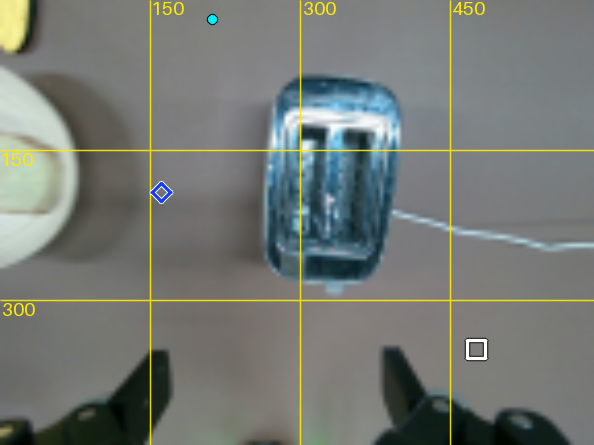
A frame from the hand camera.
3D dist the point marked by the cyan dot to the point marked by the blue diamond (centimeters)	28.4
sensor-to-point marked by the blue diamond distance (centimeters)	60.1
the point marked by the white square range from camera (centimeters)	66.9
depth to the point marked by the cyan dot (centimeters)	55.2
